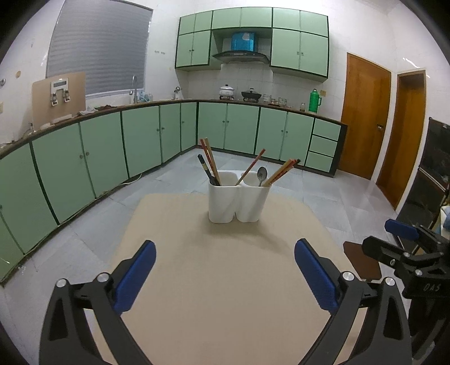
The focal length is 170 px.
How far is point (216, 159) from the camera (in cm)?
228.7
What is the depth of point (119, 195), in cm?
139.0
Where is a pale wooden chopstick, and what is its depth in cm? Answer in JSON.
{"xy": [211, 161], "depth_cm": 36.5}
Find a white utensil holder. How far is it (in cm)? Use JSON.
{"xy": [222, 198], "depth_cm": 40.2}
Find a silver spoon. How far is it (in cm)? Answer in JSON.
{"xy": [261, 174], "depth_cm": 45.1}
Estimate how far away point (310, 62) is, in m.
1.560
